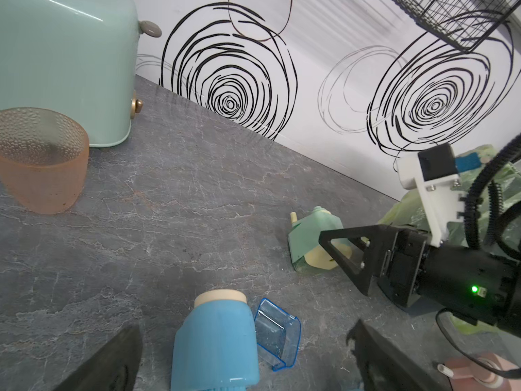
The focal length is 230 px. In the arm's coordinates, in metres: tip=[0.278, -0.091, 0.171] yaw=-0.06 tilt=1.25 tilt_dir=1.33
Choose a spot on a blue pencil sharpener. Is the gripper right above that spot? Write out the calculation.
Blue pencil sharpener: pixel (214, 346)
Spot straight below the gripper: (156, 385)
Offset right in the picture ≈ 0.021 m
Offset up in the picture ≈ 0.015 m
Picture right, in the arm's axes = (cos(yaw), sin(yaw)) = (cos(-0.06), sin(-0.06)) = (0.998, -0.060)
Picture up, in the arm's axes = (-sin(yaw), cos(yaw)) = (0.060, 0.998)
Move = offset right · picture right + offset up · picture up = 0.021 · (0.998, -0.060) + 0.015 · (0.060, 0.998) = (0.022, 0.014) m
New position = tip + move = (0.278, -0.091) + (0.022, 0.014) = (0.300, -0.077) m
Distance to move = √(0.022² + 0.014²) = 0.026 m
Lined up (within 0.02 m)? 0.026 ≥ 0.02, so no
